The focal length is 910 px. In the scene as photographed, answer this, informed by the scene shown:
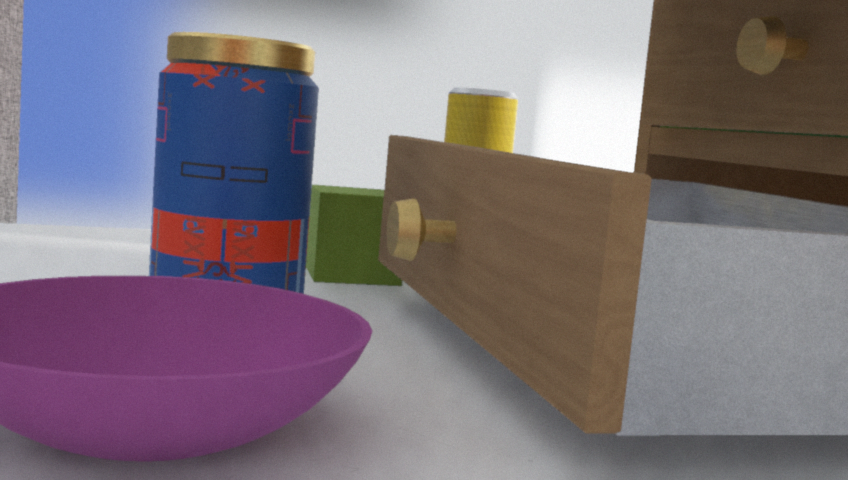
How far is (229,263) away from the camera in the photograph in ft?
1.45

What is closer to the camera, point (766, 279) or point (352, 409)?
point (766, 279)

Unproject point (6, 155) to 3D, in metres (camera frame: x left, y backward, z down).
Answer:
(2.349, -5.123, -0.475)

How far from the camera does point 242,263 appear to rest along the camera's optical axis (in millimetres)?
443

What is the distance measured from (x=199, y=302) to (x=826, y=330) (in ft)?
0.74

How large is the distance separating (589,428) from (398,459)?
0.06 meters

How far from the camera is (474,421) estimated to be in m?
0.33

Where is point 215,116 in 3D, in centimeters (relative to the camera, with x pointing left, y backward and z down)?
(9.9, -43.1, -5.8)

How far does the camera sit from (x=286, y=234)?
1.492 feet

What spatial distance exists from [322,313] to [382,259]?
21.4cm

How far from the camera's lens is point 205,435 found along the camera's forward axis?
24.9cm

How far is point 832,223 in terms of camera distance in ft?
1.53

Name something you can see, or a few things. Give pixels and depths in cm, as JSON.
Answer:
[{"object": "bowl", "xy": [165, 345], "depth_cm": 34.6}, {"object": "block", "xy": [346, 236], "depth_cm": 57.5}]

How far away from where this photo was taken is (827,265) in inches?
11.24

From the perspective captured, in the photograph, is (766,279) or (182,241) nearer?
(766,279)

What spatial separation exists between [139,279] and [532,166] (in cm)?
15.8

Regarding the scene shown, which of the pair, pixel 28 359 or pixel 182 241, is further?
pixel 182 241

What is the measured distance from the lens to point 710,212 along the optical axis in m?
0.58
